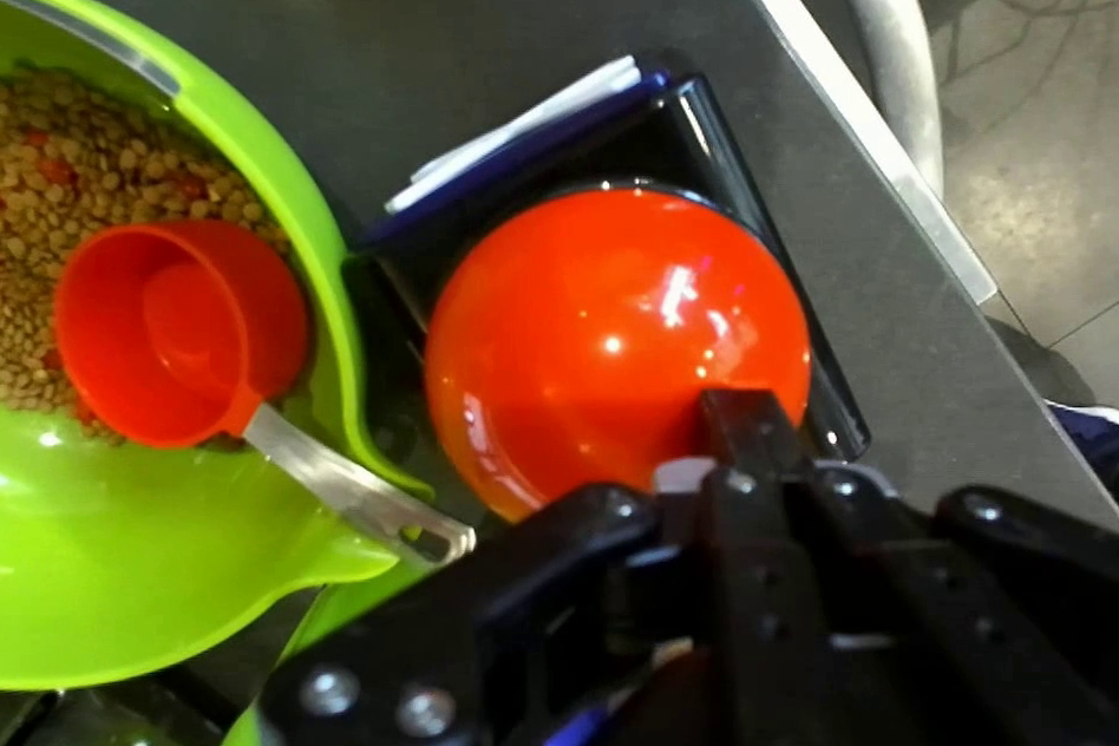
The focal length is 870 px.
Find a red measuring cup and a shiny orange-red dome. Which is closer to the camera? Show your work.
Red measuring cup: at (185, 331), depth: about 27.8 cm
Shiny orange-red dome: at (599, 324), depth: about 16.8 cm
Depths: 16.8 < 27.8
Answer: shiny orange-red dome
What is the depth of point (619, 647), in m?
0.123
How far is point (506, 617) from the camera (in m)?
0.097
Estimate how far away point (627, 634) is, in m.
0.123
